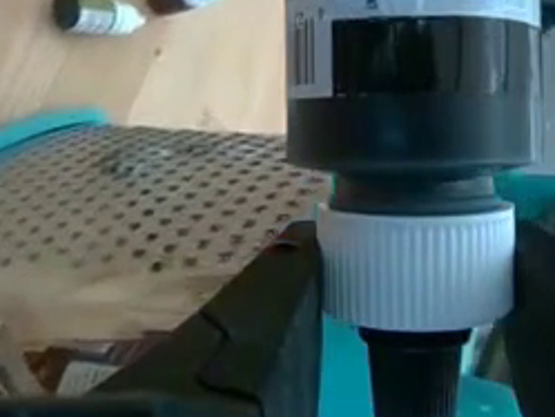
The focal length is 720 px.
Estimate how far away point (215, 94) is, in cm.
43.5
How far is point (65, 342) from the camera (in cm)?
21.3
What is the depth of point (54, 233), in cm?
23.0
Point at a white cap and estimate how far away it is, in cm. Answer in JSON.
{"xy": [417, 270], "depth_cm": 8.8}
